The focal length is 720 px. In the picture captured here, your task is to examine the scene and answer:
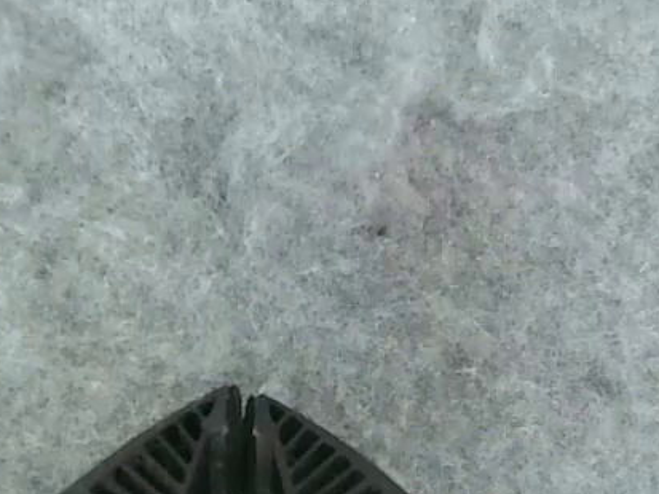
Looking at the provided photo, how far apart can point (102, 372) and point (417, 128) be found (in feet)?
0.279

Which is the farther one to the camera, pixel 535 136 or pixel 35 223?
pixel 535 136

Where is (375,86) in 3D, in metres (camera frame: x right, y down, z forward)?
(0.010, -0.035, 0.161)

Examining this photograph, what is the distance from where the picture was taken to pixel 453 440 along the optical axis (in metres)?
0.153

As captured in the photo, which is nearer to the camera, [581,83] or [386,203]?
[386,203]

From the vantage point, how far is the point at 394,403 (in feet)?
0.492

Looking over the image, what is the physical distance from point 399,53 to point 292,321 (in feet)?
0.214

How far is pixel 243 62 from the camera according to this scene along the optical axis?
15.3cm

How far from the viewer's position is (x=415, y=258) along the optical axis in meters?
0.157

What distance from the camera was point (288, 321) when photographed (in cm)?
14.6

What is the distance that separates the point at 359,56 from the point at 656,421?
10.8 centimetres

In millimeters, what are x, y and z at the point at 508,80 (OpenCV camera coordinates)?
(41, -38, 172)

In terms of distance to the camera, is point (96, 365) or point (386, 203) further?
point (386, 203)

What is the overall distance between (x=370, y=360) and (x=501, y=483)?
4.0 centimetres

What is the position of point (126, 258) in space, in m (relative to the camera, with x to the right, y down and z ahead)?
(-0.039, 0.002, 0.138)

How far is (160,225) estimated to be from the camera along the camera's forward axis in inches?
5.56

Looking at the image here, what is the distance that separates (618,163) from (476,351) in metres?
0.060

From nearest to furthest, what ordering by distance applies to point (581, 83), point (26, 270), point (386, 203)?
point (26, 270) → point (386, 203) → point (581, 83)

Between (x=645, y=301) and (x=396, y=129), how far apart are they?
72 mm

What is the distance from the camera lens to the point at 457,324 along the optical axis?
0.158m

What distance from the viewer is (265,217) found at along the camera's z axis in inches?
5.83

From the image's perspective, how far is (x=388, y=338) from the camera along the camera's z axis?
0.152 metres

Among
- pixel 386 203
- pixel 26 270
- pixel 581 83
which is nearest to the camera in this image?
pixel 26 270
